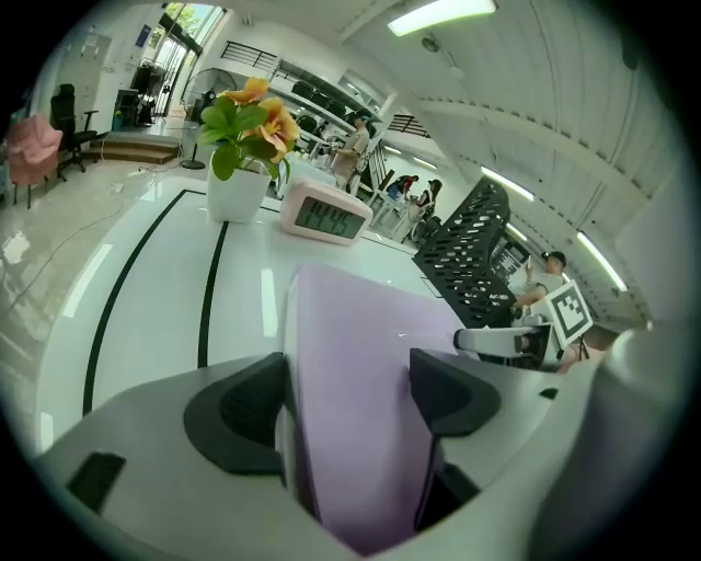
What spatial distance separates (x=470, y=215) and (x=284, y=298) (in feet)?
1.472

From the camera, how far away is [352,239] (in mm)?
289

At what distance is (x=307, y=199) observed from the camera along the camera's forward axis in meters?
0.204

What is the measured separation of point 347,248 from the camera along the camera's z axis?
0.985 ft

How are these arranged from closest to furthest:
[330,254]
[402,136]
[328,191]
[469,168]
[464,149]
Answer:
[328,191] < [330,254] < [464,149] < [469,168] < [402,136]

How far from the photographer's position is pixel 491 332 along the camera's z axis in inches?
5.92

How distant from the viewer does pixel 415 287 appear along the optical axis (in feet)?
1.102

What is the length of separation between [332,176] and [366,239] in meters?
1.951

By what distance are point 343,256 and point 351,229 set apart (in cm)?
4.9

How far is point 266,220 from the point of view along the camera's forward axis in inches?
8.82

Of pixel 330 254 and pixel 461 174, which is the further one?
pixel 461 174

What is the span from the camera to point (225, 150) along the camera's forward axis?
0.108 metres

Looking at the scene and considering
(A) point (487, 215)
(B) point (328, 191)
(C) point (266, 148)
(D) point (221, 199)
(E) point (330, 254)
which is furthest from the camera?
(A) point (487, 215)

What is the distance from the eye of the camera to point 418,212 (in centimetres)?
281.9

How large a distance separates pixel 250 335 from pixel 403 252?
450mm

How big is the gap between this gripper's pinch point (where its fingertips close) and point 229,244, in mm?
168

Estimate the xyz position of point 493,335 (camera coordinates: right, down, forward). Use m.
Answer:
(0.169, 0.071, 0.148)

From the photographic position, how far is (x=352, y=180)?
220.5 centimetres

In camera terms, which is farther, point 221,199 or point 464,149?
point 464,149

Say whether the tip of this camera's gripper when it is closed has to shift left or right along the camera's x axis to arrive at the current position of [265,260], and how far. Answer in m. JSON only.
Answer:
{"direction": "left", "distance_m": 0.098}

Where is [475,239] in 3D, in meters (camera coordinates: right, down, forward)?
(0.305, -0.084, 0.330)

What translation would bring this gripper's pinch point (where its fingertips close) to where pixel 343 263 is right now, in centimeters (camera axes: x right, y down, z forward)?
(-1.4, -7.1, 14.3)

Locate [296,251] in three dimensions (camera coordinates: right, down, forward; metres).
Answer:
(-0.068, -0.031, 0.212)

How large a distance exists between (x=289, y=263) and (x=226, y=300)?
8.7 cm

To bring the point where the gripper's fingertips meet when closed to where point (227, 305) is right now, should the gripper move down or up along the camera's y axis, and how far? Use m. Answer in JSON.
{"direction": "up", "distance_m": 0.029}

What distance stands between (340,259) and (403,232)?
327.3 centimetres

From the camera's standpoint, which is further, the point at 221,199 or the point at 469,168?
the point at 469,168
